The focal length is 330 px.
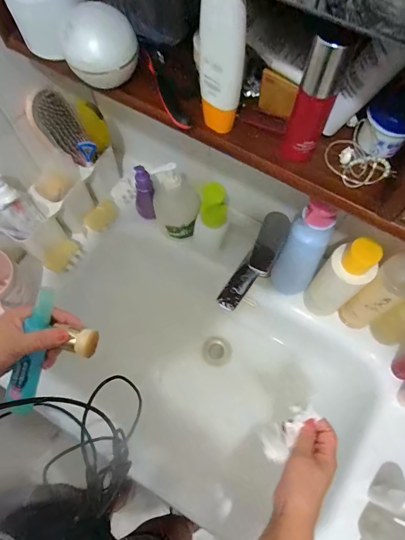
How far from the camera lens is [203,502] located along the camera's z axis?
1.573ft

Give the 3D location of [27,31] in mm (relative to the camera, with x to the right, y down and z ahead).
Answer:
(-182, -243, 392)

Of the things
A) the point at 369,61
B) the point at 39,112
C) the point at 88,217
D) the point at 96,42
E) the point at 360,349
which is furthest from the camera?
the point at 88,217

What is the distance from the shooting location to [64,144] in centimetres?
57.6

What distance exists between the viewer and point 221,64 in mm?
314

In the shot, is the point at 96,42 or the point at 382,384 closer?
the point at 96,42

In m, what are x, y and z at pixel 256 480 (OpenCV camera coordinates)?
(0.096, 0.373, 0.538)

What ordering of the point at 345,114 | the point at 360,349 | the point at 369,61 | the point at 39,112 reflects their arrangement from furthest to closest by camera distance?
the point at 360,349, the point at 39,112, the point at 345,114, the point at 369,61

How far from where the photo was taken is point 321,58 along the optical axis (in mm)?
273

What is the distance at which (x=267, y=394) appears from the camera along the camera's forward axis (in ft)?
2.13

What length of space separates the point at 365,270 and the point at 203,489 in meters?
0.42

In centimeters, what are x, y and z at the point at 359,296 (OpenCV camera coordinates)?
(24.8, 4.9, 52.4)

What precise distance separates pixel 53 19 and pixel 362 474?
0.72 meters

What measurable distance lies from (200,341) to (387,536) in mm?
447

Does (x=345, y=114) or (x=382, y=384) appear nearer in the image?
(x=345, y=114)

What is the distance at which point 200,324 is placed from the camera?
28.25 inches

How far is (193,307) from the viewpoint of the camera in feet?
2.36

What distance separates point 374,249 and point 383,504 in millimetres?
361

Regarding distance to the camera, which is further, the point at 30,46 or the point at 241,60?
the point at 30,46

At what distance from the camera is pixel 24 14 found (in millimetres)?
380

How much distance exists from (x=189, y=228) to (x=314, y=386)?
1.259 ft

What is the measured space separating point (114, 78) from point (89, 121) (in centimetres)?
19.8

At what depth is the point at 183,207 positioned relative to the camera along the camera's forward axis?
0.69m
